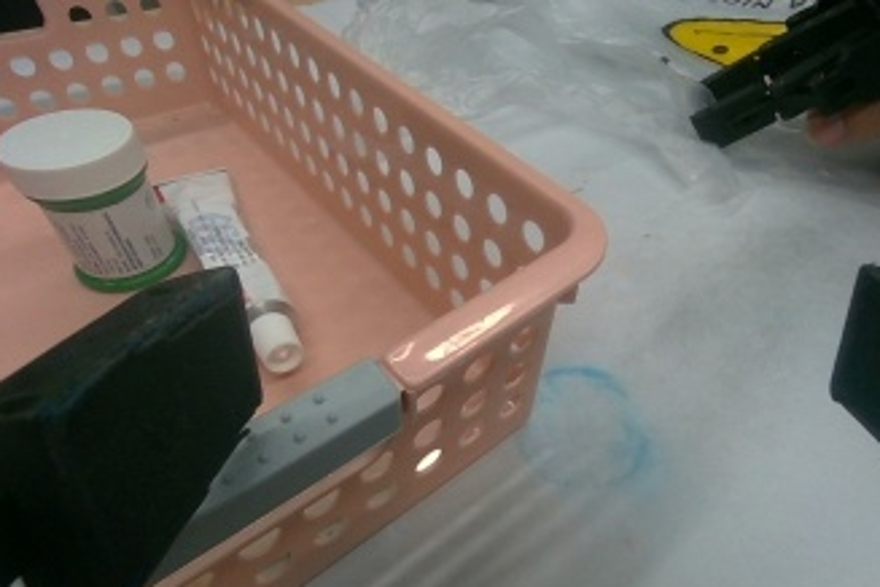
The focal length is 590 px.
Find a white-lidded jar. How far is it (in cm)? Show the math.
Pixel: (71, 154)
Edges: (54, 225), (145, 164)
Size in pixels = √((145 - 54)² + (225 - 164)²) = 110 px
Actual size ≈ 3.6 cm
Depth = focal length × actual size / size in pixels = 590 × 3.6 / 110 = 19.3 cm
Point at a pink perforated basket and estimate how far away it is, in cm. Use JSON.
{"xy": [426, 246], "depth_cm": 20.4}
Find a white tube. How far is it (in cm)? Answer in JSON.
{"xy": [197, 195], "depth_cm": 24.7}
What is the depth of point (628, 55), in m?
0.394
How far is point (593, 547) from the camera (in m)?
0.173
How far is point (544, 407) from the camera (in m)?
0.205
